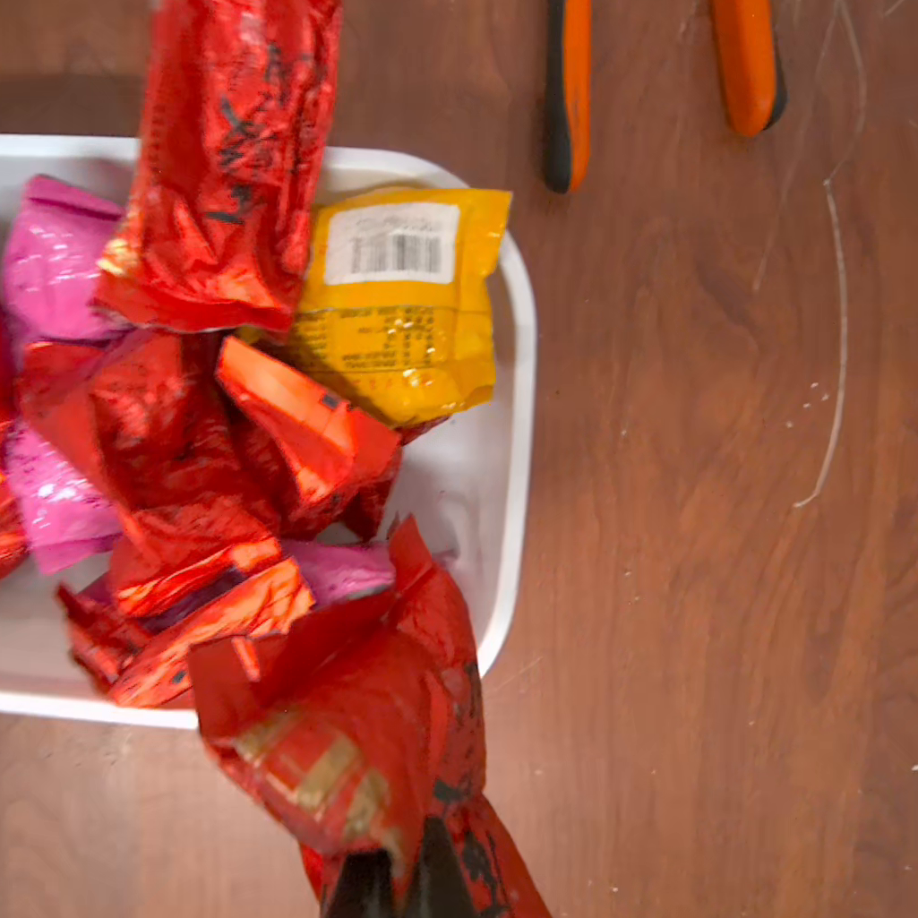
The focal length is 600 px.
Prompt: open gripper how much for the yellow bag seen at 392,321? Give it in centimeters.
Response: Something like 5.4 cm.

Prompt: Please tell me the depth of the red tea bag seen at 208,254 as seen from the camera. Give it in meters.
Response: About 0.162 m from the camera.

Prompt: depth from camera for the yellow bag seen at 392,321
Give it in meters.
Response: Roughly 0.162 m from the viewpoint.

